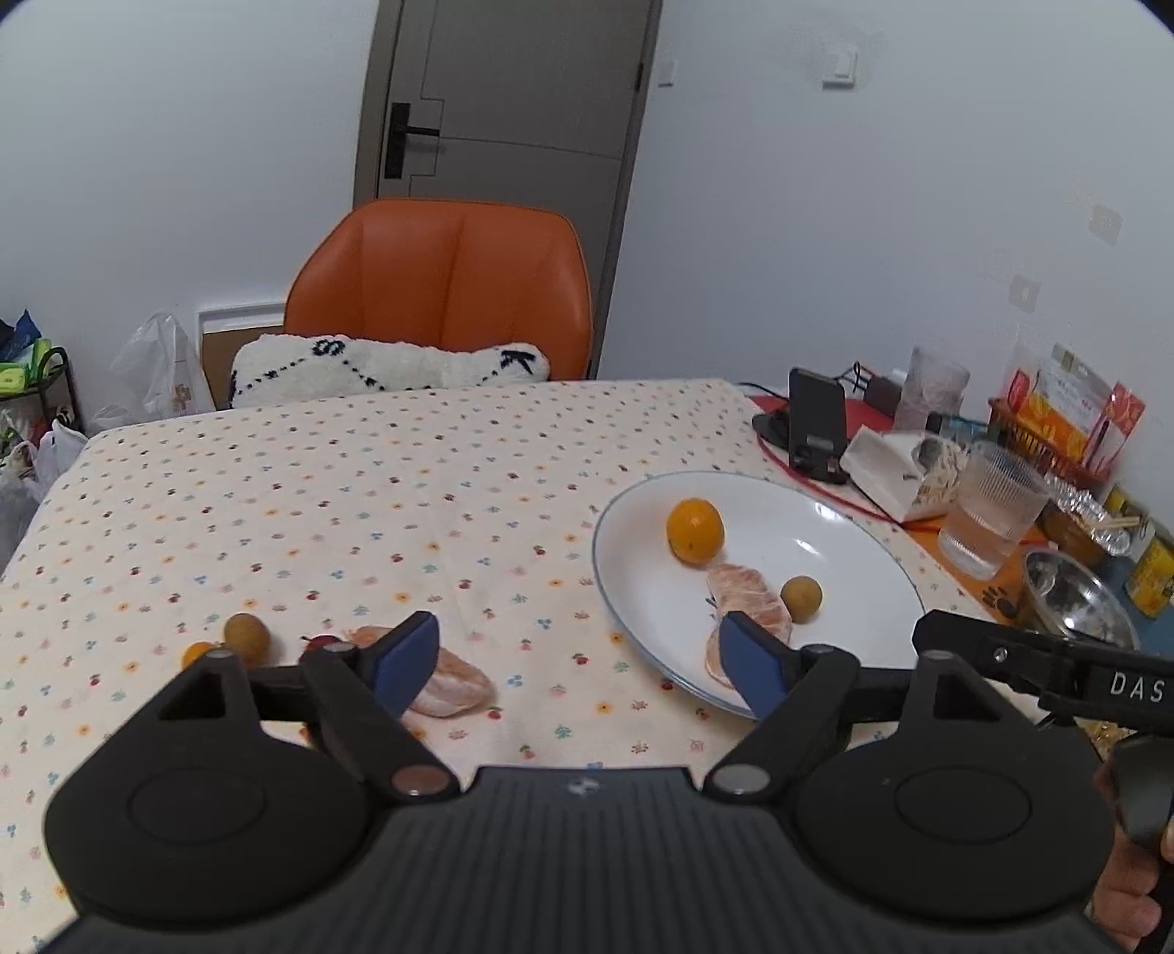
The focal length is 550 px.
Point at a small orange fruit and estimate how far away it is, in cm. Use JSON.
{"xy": [695, 531], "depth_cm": 32.0}
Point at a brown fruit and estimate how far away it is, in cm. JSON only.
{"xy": [246, 634], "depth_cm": 21.9}
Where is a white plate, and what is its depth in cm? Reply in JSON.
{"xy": [780, 531], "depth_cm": 36.1}
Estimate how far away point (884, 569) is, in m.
0.32
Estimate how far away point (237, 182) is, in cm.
113.4
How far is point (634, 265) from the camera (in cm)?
167.0
